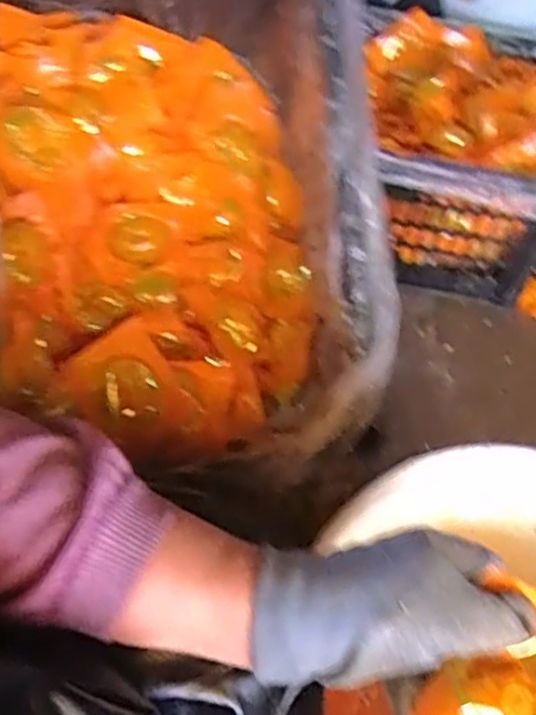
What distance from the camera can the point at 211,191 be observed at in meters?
0.672

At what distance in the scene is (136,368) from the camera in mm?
559

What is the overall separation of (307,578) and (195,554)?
51 millimetres

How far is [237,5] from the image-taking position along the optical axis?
64.7 centimetres

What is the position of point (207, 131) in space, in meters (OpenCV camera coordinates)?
(-0.060, -0.223, 0.668)

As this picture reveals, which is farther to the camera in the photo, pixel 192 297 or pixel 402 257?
pixel 402 257

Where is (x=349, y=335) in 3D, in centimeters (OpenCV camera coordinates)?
(6.4, -1.8, 53.9)

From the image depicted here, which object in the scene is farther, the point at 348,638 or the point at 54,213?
the point at 54,213

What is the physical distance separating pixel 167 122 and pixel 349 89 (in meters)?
0.219

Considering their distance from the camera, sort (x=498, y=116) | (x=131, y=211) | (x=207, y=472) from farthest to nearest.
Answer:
(x=498, y=116) > (x=131, y=211) > (x=207, y=472)

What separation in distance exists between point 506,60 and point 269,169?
522 mm

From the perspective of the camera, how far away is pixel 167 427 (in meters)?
0.548

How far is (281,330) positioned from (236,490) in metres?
0.188

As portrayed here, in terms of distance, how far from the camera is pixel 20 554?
0.967ft

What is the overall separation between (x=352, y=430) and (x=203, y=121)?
1.126ft

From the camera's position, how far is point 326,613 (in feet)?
0.996

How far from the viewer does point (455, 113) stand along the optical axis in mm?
918

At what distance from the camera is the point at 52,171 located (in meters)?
0.593

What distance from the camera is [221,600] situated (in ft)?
1.005

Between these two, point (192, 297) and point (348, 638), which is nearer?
point (348, 638)

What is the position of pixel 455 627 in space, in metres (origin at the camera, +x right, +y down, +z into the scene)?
(0.085, 0.122, 0.315)

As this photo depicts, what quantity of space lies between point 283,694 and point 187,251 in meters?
0.417

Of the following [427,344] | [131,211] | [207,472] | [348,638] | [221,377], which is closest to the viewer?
[348,638]
